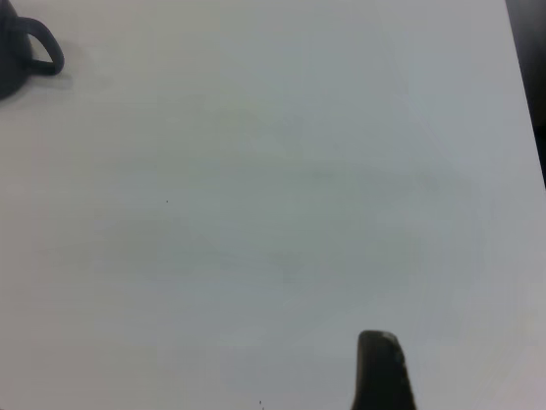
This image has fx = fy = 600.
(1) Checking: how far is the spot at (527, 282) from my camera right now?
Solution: 50.6 cm from the camera.
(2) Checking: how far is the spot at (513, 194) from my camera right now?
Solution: 54.8 cm from the camera.
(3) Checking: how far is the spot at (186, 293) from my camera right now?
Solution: 48.2 cm from the camera.
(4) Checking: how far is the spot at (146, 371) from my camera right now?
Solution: 45.0 cm from the camera.
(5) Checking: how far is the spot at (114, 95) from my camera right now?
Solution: 57.3 cm from the camera.
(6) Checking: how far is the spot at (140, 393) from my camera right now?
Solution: 44.2 cm from the camera.
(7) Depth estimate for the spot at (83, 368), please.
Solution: About 44.8 cm from the camera.
